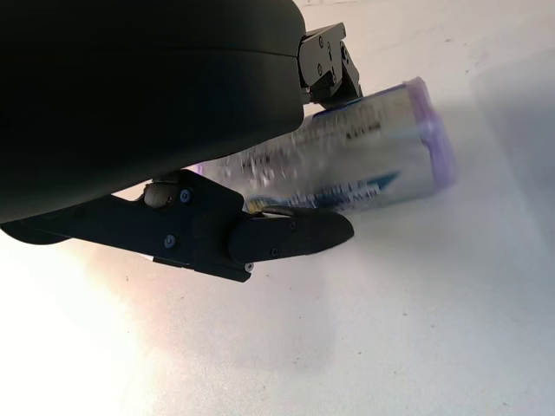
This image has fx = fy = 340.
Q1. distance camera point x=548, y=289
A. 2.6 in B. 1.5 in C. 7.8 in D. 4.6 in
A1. D.

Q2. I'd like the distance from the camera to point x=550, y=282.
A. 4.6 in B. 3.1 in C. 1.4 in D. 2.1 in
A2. A.

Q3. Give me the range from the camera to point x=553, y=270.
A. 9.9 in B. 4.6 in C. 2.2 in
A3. B.

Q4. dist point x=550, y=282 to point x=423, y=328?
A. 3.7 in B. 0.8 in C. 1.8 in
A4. C.

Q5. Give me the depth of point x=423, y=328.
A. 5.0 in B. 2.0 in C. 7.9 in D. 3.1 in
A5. A.

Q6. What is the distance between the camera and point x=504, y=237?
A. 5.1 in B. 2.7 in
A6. A.

